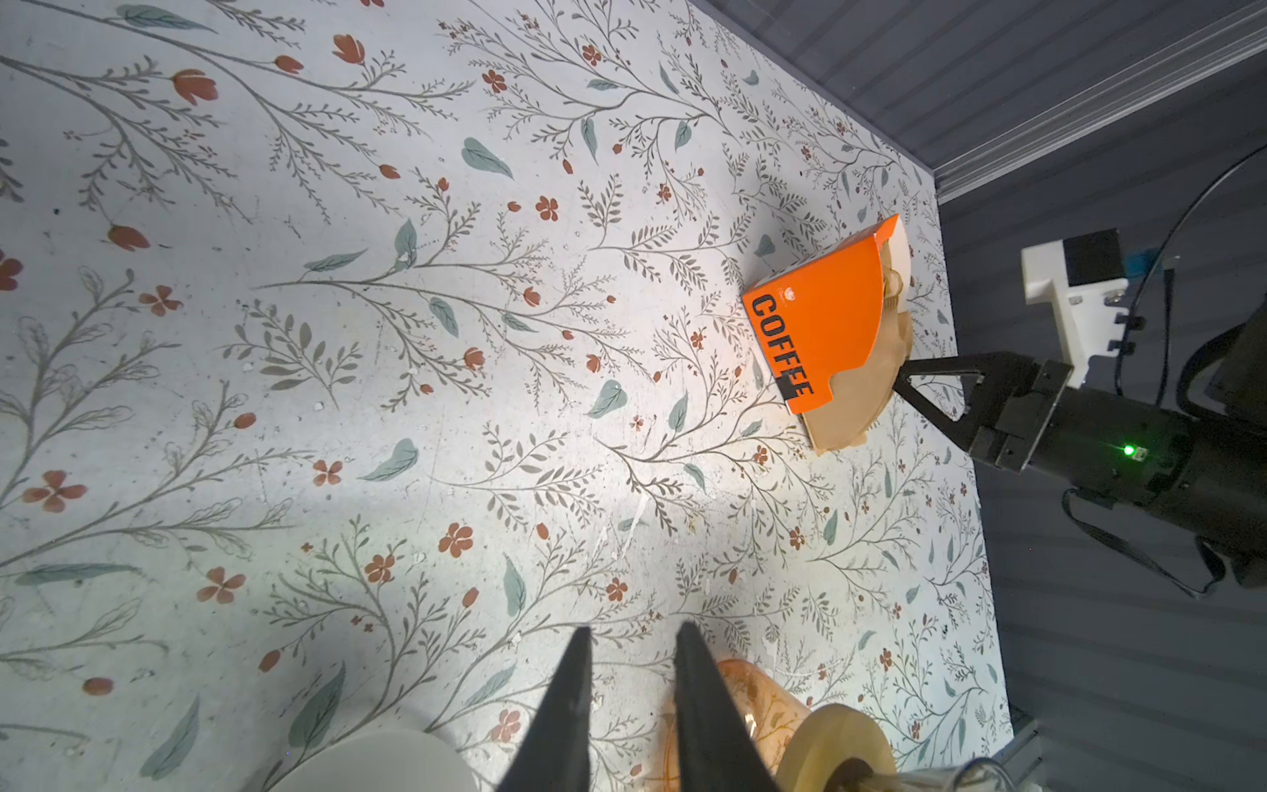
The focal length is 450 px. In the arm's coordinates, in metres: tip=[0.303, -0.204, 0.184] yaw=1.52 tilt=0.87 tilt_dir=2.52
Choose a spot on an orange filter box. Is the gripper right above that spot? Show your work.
Orange filter box: pixel (815, 309)
Where the gripper would land: (452, 568)
Gap right in the picture ≈ 0.237 m
Gap up in the picture ≈ 0.167 m
Picture right, in the arm's axes = (cos(yaw), sin(yaw)) = (cos(1.52), sin(1.52)) = (0.051, 0.999)
Picture up, in the arm's axes = (-sin(yaw), cos(yaw)) = (-0.999, 0.051)
Move = gap right * picture right + gap up * picture up = 0.237 * (0.051, 0.999) + 0.167 * (-0.999, 0.051) = (-0.155, 0.245) m
Goal = tip + move = (0.303, -0.204) + (-0.155, 0.245) = (0.148, 0.041) m
Length of the move = sqrt((-0.155)^2 + 0.245^2) = 0.290 m
Lined up (within 0.02 m)? 0.290 >= 0.02, so no
